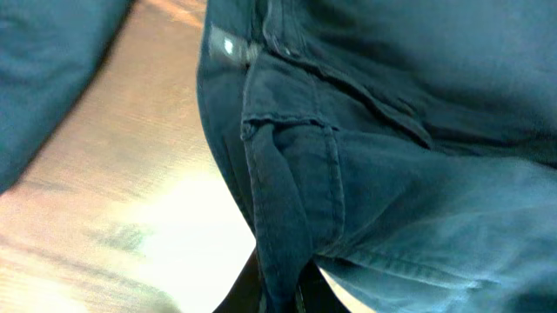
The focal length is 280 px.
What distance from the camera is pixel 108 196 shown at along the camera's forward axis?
26.7 centimetres

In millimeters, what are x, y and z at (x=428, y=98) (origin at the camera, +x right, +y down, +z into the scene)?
(139, -55, 264)

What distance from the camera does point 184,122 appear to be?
271mm

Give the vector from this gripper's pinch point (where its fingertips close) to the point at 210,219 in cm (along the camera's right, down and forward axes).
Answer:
(-6.8, 2.8, 18.2)

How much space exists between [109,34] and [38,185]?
0.508 feet

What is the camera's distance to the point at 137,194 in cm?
27.0

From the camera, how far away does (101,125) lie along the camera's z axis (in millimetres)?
264

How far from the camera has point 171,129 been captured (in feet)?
0.887

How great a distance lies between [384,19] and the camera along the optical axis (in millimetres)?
248

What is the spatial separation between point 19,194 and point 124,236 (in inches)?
3.99

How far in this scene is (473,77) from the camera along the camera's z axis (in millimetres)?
260

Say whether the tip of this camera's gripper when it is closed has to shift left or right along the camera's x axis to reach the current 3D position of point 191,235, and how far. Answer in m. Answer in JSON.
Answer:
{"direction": "left", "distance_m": 0.087}

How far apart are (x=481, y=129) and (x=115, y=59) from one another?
13.98 inches

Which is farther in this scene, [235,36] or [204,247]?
[204,247]

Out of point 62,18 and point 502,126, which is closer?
point 62,18

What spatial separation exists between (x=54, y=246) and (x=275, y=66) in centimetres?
26.7

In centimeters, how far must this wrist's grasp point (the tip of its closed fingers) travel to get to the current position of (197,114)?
20.8

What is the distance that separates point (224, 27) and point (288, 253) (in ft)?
0.730

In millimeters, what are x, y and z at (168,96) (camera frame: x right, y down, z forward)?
(-107, -57, 269)

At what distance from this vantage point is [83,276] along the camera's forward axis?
26.8cm

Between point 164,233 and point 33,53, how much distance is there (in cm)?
18.7

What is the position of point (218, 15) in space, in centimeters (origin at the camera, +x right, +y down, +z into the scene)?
(-5.4, -12.3, 24.4)

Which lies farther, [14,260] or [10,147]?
[14,260]

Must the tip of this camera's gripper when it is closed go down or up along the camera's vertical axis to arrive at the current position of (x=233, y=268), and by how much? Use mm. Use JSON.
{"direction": "down", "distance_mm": 77}

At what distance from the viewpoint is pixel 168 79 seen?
0.268m
